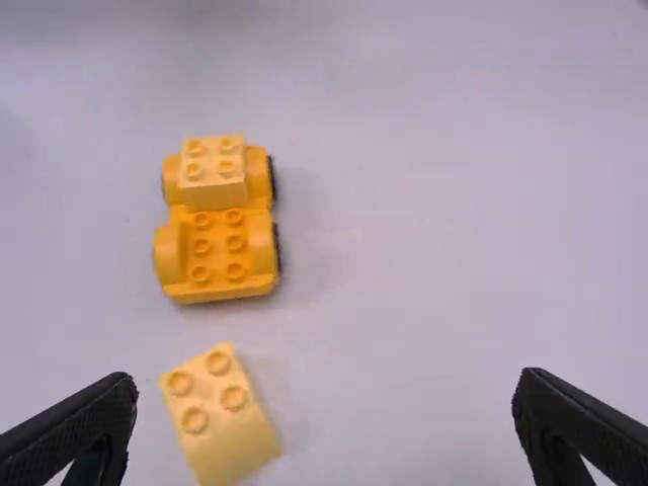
Q: Along the viewing direction, how far away is the car at (218, 248) in cm?
A: 19.3
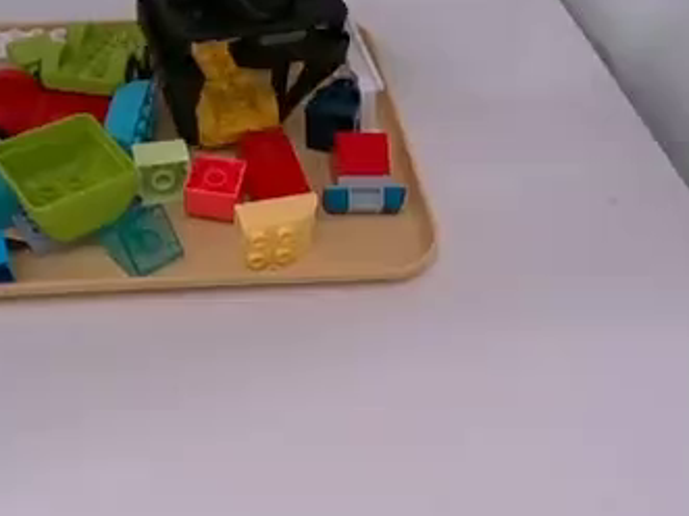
Q: Along the viewing direction, how far away is the surface at (167, 36) in cm?
A: 47.7
